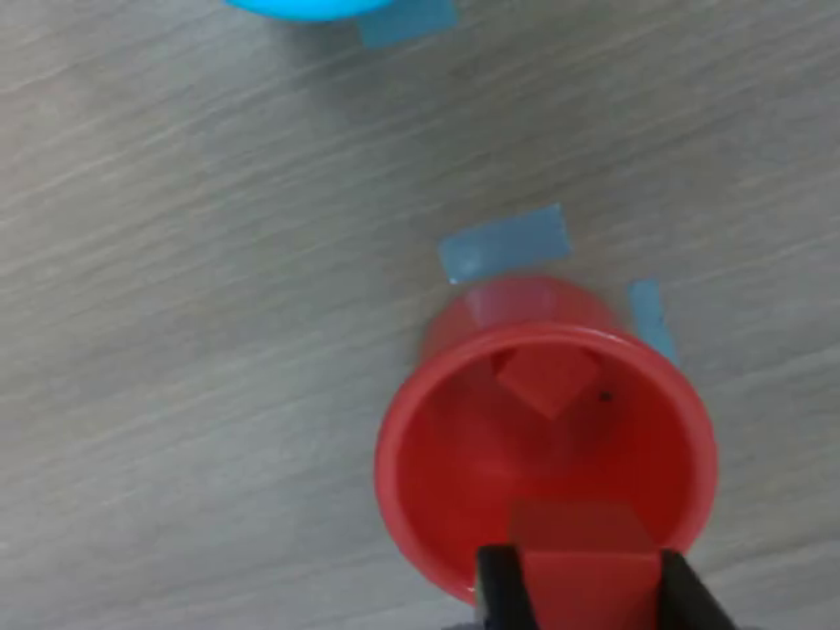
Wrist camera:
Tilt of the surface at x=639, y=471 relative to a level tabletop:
87°
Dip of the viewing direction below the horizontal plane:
70°
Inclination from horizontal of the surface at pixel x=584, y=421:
7°
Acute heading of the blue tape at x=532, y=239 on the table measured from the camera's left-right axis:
16°
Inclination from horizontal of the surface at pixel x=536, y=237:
1°
